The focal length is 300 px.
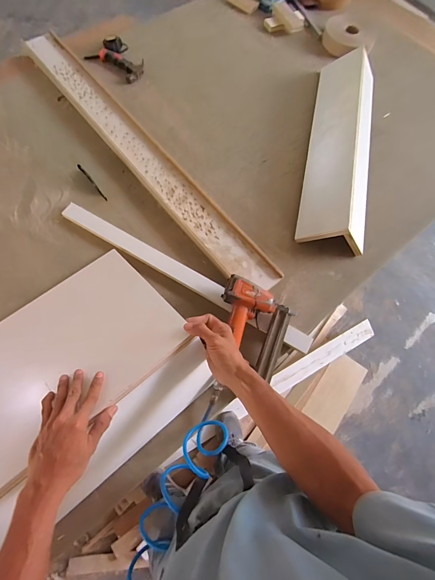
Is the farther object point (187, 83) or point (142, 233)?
point (187, 83)

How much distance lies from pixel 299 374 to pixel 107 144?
122.5 centimetres

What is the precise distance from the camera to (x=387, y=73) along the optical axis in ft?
3.427

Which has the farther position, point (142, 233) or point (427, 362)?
point (427, 362)

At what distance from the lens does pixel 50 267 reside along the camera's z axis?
762 millimetres

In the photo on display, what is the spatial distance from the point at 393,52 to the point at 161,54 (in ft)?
2.658

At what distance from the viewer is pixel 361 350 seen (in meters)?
1.566

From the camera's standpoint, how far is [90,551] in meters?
1.176

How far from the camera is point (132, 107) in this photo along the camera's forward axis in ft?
3.154

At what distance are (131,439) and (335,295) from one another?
0.584 metres

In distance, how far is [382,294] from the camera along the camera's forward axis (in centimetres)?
164.6

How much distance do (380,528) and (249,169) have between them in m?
0.841

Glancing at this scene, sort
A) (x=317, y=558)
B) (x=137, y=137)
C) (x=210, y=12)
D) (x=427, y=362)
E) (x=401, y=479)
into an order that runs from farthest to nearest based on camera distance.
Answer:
(x=427, y=362), (x=401, y=479), (x=210, y=12), (x=137, y=137), (x=317, y=558)

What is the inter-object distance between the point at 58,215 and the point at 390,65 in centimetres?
121.0

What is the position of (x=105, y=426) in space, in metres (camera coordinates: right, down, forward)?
(-0.175, 0.213, 0.464)

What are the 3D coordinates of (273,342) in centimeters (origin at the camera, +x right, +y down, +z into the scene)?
(12.7, 12.0, 67.5)

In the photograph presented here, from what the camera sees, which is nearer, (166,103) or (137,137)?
(137,137)

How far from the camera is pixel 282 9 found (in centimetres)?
113.4

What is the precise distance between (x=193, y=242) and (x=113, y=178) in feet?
1.025

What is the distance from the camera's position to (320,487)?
15.32 inches

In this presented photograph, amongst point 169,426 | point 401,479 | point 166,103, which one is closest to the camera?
point 169,426

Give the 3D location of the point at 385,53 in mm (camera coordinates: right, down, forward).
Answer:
(597, -839, 1059)

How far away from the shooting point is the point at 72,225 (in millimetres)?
792
